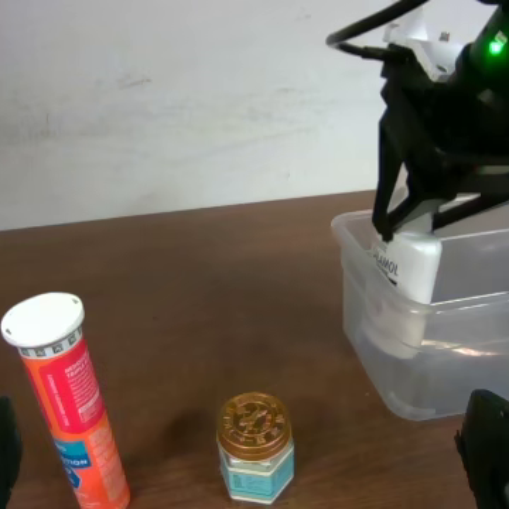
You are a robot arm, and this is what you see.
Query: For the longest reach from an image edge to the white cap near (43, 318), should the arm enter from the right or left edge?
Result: Right.
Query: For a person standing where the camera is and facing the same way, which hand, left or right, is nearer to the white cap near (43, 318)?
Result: Left.
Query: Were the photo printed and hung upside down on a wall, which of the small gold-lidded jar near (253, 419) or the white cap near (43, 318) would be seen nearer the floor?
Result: The white cap.
